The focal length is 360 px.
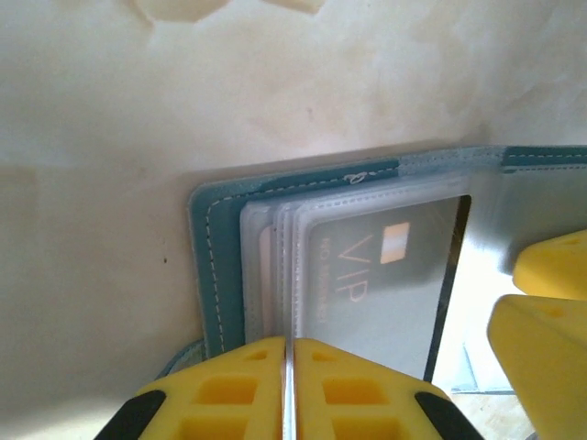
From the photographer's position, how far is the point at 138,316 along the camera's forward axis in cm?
8.3

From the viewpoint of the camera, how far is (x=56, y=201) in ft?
0.220

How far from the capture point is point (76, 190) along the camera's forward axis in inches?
2.68

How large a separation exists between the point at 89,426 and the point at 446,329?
106 millimetres

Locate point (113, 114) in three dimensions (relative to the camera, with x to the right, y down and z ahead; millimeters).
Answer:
(-32, -20, 66)

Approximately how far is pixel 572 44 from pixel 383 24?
0.084m

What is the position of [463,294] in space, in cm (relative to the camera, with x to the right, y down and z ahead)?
(5.6, 2.3, 11.5)

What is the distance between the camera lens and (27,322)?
0.072m

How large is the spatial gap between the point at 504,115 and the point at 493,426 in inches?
7.76

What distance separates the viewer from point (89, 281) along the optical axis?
7.5cm

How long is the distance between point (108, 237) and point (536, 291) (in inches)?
5.09

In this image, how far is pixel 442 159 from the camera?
99 millimetres

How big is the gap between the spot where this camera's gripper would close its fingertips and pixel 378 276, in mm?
31

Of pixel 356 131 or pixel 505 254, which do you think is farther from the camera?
pixel 505 254

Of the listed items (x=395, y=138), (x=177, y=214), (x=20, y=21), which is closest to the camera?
(x=20, y=21)

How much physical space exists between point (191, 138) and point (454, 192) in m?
0.069

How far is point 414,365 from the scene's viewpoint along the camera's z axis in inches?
4.72

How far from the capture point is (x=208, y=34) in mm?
69

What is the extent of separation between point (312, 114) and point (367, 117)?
17 millimetres

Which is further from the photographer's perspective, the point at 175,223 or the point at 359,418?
the point at 175,223

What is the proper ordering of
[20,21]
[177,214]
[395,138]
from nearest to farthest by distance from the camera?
[20,21] < [177,214] < [395,138]

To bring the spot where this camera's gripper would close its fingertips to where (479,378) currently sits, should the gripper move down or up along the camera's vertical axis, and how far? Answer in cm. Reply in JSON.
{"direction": "down", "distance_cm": 2.6}

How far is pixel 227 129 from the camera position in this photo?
0.077 metres

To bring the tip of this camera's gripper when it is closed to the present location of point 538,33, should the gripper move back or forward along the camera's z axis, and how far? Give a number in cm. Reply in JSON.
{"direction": "forward", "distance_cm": 1.9}

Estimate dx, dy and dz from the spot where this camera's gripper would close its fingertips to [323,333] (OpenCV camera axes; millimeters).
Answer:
(9, -5, 3)

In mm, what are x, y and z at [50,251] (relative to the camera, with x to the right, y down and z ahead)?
(-46, 6, 70)
